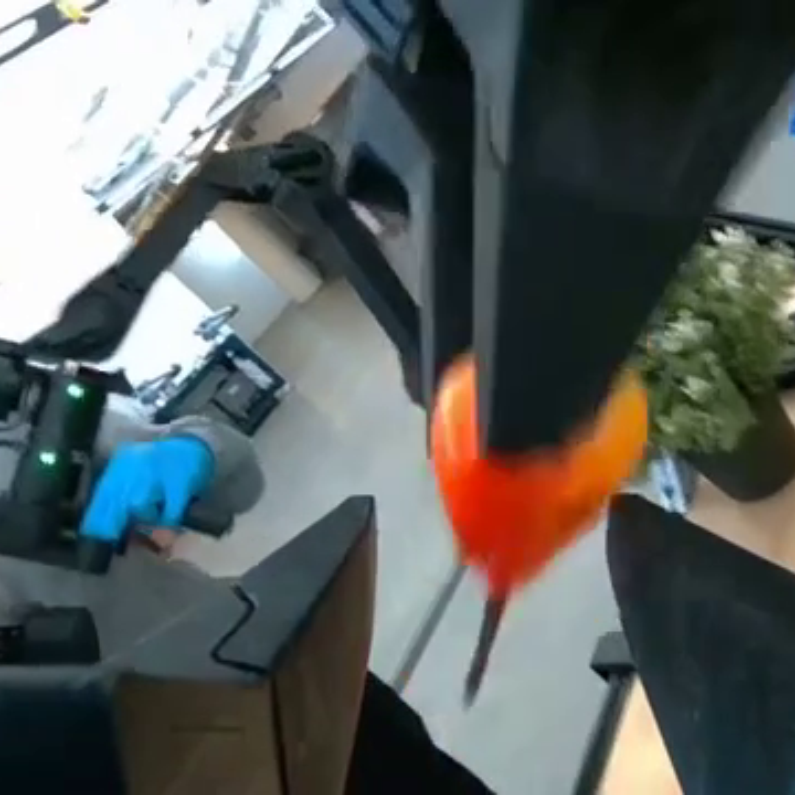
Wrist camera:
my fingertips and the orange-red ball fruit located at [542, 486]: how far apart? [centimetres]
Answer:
1 centimetre, roughly.
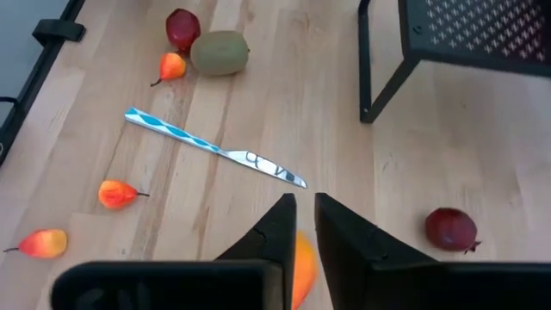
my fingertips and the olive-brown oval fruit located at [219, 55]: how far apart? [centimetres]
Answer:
28 centimetres, roughly.
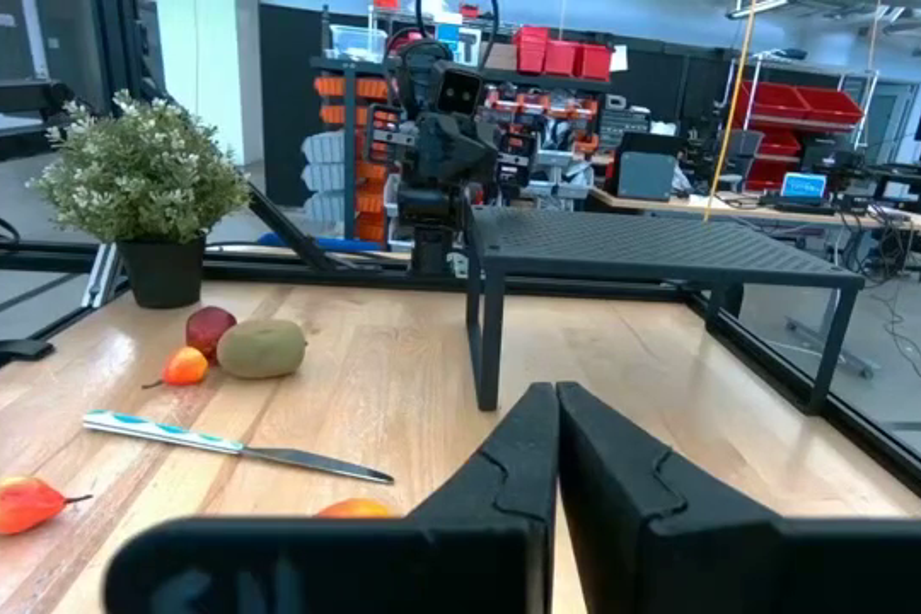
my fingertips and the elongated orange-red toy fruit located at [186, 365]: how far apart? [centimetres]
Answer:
44 centimetres, roughly.
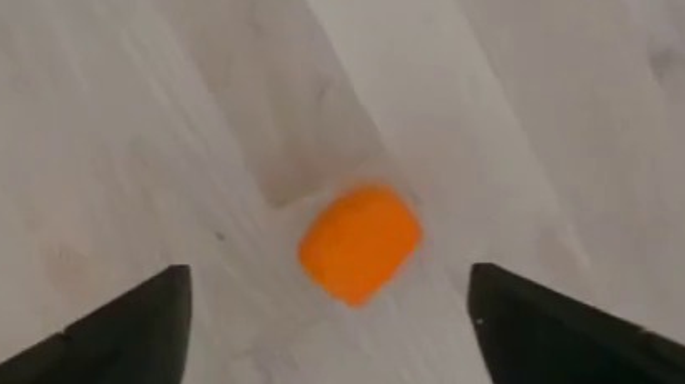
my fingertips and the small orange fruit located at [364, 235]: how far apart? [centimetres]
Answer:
7 centimetres, roughly.
